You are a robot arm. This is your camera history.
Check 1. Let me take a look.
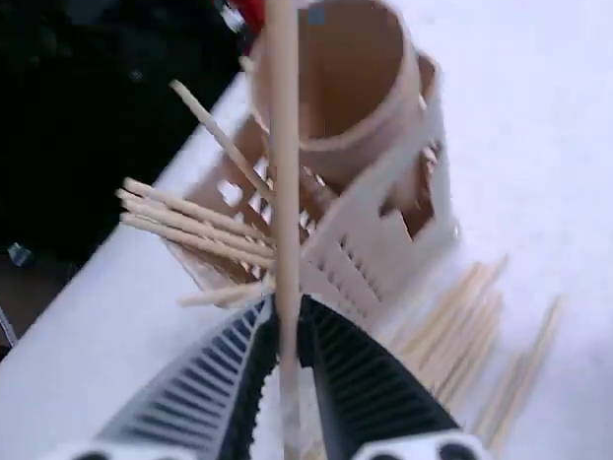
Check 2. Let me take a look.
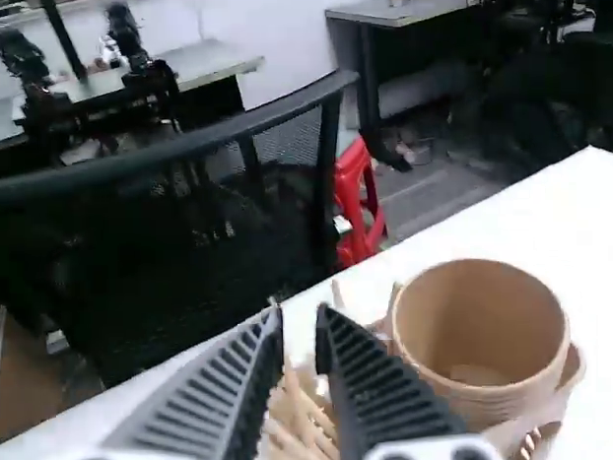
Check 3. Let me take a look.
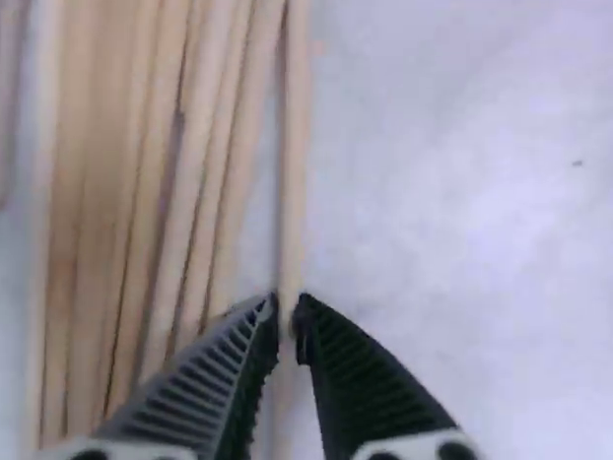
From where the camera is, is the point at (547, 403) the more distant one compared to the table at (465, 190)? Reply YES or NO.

YES

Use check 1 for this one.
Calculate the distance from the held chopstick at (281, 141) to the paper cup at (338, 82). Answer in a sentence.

Between the held chopstick at (281, 141) and the paper cup at (338, 82), the distance is 14.2 cm.

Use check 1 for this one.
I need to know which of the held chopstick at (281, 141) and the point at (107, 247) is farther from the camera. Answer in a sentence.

Between the held chopstick at (281, 141) and the point at (107, 247), the object deeper in the scene is the point at (107, 247).

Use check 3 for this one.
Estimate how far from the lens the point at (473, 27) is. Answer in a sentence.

By my estimate, the point at (473, 27) is 9.7 cm from the camera.

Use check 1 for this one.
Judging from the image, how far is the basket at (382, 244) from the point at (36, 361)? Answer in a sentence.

The distance from the basket at (382, 244) to the point at (36, 361) is 37.9 cm.

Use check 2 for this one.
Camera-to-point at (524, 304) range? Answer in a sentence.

The distance between the lens and the point at (524, 304) is 21.8 cm.

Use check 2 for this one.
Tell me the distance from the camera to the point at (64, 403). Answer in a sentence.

From where the picture was taken, the point at (64, 403) is about 132.8 cm away.

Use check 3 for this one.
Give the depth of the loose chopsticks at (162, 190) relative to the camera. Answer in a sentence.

The range from the camera to the loose chopsticks at (162, 190) is 11.0 cm.

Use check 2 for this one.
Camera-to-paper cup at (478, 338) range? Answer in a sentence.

The photo places the paper cup at (478, 338) at a depth of 24.8 cm.

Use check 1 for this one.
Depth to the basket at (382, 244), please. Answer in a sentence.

The camera is separated from the basket at (382, 244) by 25.6 cm.

